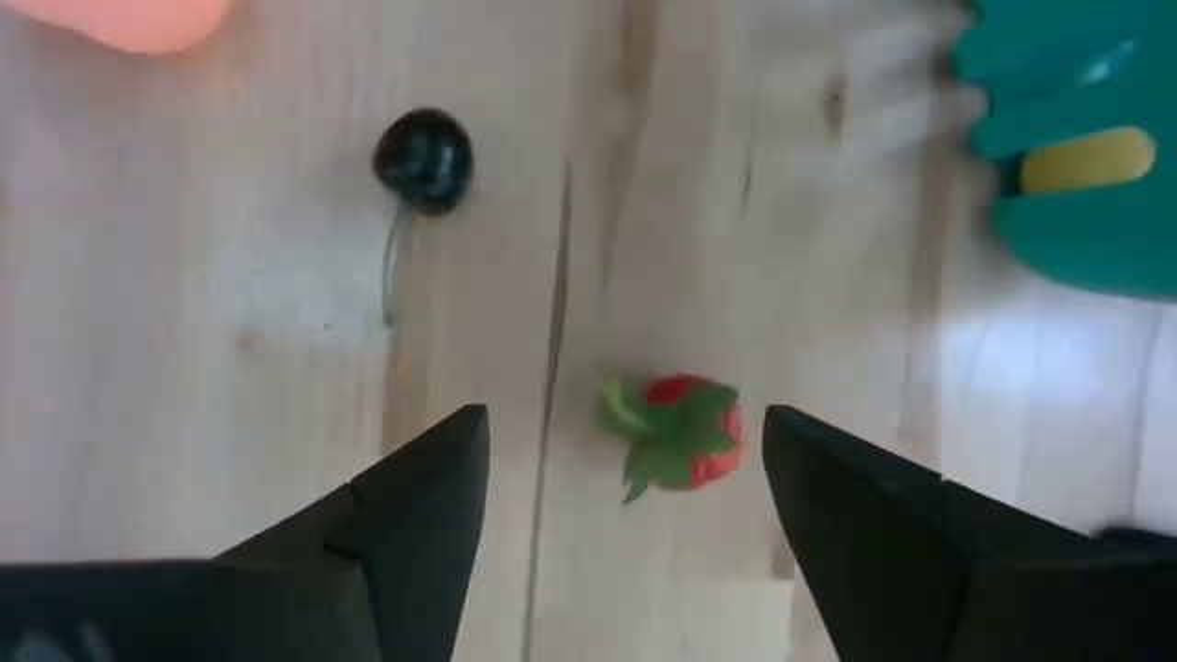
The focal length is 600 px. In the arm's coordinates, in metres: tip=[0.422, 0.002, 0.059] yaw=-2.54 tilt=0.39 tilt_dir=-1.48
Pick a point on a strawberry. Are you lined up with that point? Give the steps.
Strawberry: at (679, 433)
Spot straight below the gripper: (577, 387)
Offset right in the picture ≈ 0.021 m
Offset up in the picture ≈ -0.008 m
Picture right, in the arm's axes = (cos(yaw), sin(yaw)) = (cos(-2.54), sin(-2.54)) = (-0.824, -0.566)
Picture up, in the arm's axes = (-sin(yaw), cos(yaw)) = (0.566, -0.824)
Move = offset right * picture right + offset up * picture up = 0.021 * (-0.824, -0.566) + (-0.008) * (0.566, -0.824) = (-0.022, -0.005) m
Goal = tip + move = (0.422, 0.002) + (-0.022, -0.005) = (0.400, -0.003) m
Distance to move = sqrt((-0.022)^2 + (-0.005)^2) = 0.023 m
Lined up (within 0.02 m)? 0.023 >= 0.02, so no
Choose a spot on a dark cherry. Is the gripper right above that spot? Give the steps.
Dark cherry: at (423, 157)
Spot straight below the gripper: (577, 387)
Offset right in the picture ≈ -0.041 m
Offset up in the picture ≈ 0.059 m
Picture right, in the arm's axes = (cos(yaw), sin(yaw)) = (cos(-2.54), sin(-2.54)) = (-0.824, -0.566)
Picture up, in the arm's axes = (-sin(yaw), cos(yaw)) = (0.566, -0.824)
Move = offset right * picture right + offset up * picture up = -0.041 * (-0.824, -0.566) + 0.059 * (0.566, -0.824) = (0.067, -0.025) m
Goal = tip + move = (0.422, 0.002) + (0.067, -0.025) = (0.489, -0.023) m
Distance to move = sqrt(0.067^2 + (-0.025)^2) = 0.072 m
Lined up (within 0.02 m)? 0.072 >= 0.02, so no
